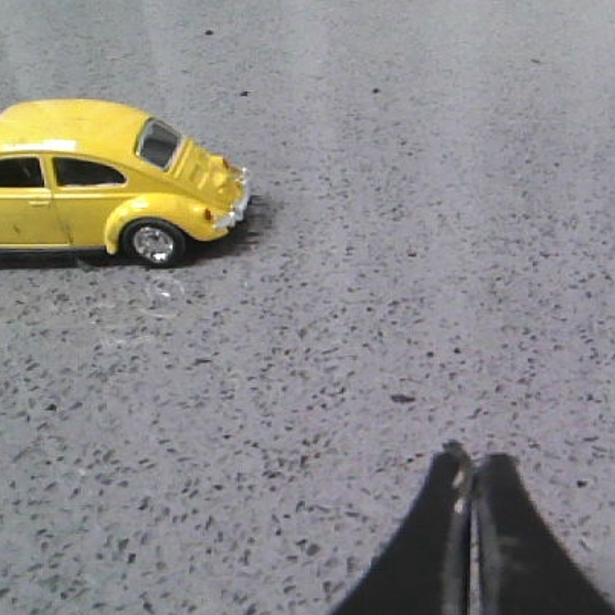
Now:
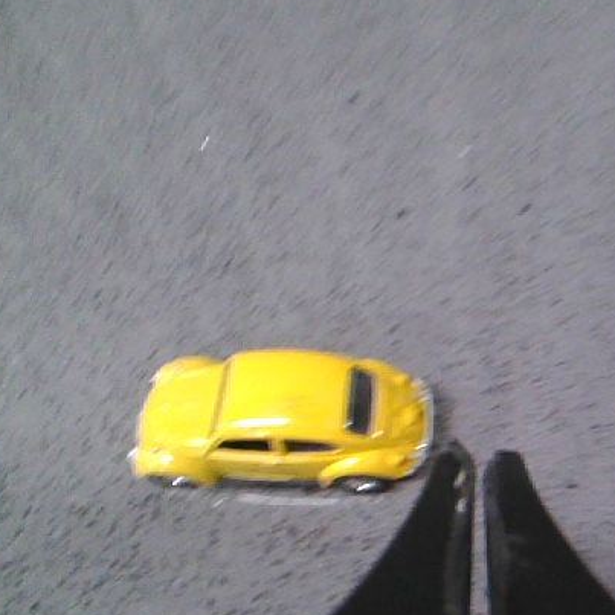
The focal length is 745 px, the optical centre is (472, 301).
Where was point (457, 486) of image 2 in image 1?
on the gripper
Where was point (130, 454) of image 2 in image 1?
out of view
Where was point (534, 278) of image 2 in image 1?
[382, 130]
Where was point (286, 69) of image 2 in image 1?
[139, 18]
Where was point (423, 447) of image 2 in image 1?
[234, 214]
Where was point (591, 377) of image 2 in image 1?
[438, 187]
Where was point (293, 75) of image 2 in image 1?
[146, 20]
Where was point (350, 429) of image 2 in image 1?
[144, 157]
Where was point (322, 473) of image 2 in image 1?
[108, 224]
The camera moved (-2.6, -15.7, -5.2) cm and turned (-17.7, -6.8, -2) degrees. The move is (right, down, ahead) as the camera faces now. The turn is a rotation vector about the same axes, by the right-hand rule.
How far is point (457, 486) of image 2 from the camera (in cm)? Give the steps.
Same point in image 1: it moves with the camera, so can't triangulate
Depth by eye ≈ 10.1 cm
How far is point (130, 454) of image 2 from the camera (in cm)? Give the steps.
Same point in image 1: out of view, so can't triangulate
Depth by eye ≈ 29.2 cm
